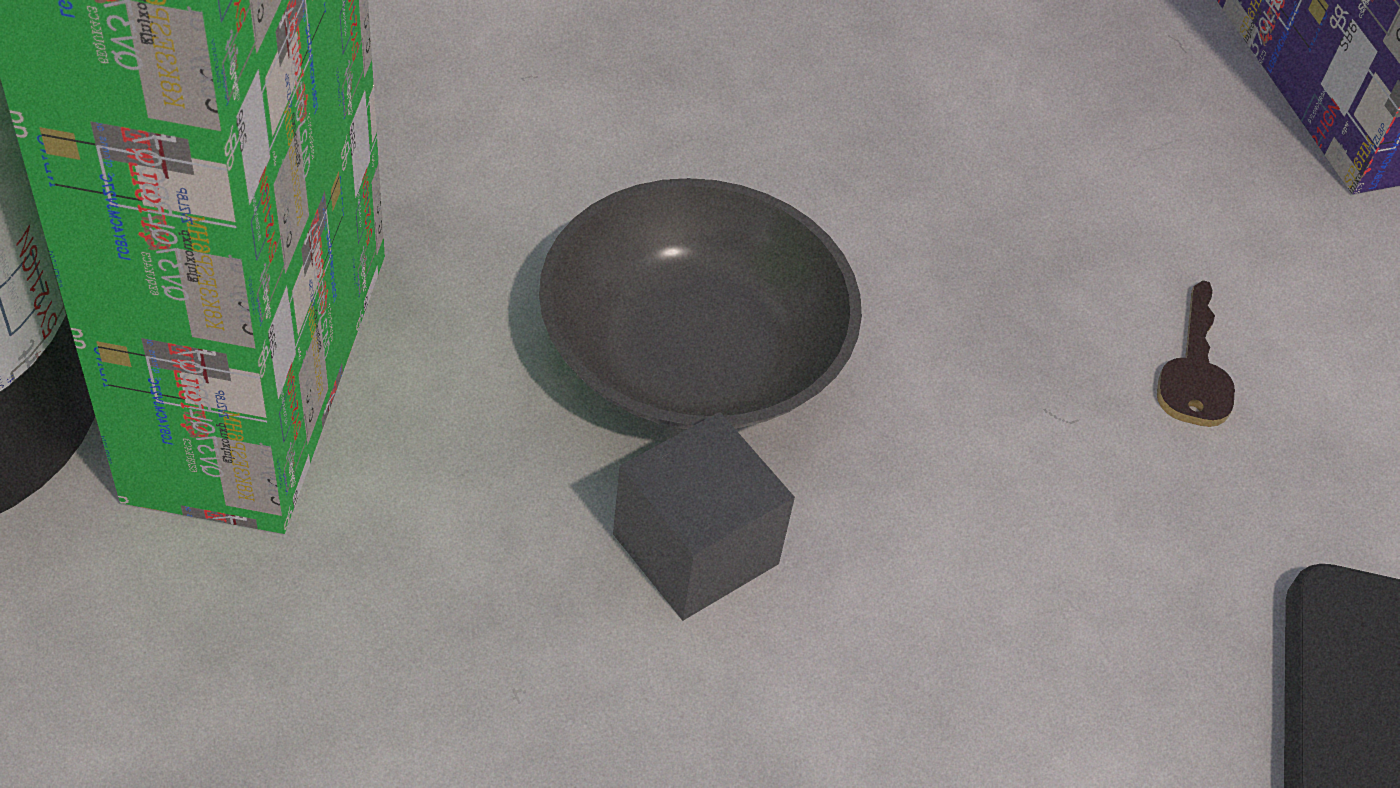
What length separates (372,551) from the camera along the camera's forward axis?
439mm

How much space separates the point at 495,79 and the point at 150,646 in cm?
20.4

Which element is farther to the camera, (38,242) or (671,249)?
(671,249)

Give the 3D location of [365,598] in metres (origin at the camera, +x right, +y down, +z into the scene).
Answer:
(-0.078, 0.048, 0.431)

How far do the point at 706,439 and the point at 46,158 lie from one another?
0.161 metres

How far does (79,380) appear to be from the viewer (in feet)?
1.444

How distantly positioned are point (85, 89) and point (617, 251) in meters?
0.184

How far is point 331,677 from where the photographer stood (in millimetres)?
418

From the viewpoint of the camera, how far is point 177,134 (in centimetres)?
33.6

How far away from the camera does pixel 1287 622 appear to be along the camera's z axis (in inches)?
17.61

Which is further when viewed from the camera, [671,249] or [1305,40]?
[1305,40]

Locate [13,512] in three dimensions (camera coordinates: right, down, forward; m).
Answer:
(-0.163, 0.028, 0.437)

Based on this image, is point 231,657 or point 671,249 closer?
point 231,657

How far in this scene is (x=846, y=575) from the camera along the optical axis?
44.8 cm

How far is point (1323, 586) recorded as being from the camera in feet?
1.472

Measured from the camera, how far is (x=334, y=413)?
0.463 metres

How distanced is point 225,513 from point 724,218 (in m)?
0.153

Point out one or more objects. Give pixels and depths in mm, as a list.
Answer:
- key [1197,372]: 493 mm
- bowl [700,302]: 491 mm
